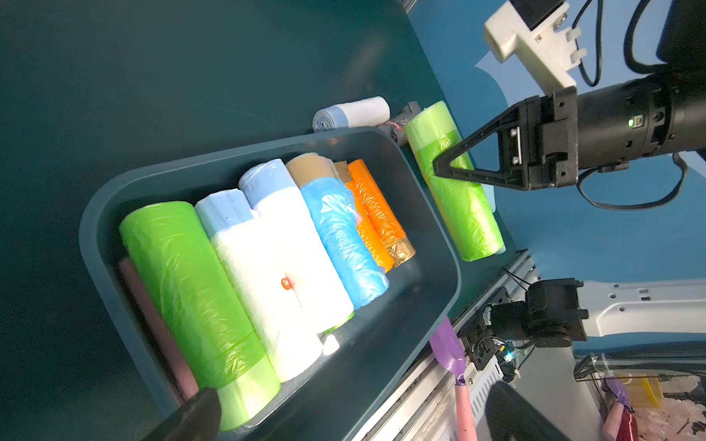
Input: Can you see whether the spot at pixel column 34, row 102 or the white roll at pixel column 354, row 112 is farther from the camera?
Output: the white roll at pixel column 354, row 112
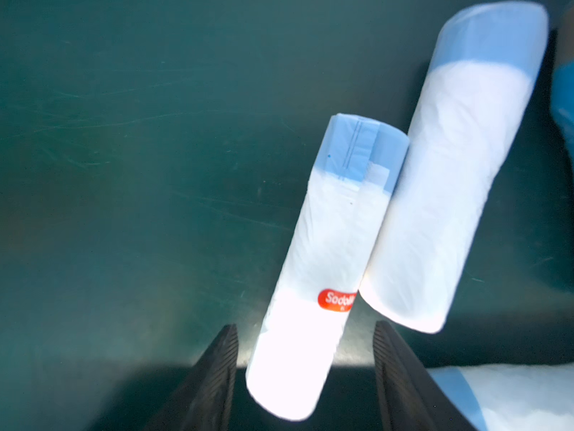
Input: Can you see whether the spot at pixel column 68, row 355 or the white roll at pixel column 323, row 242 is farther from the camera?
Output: the spot at pixel column 68, row 355
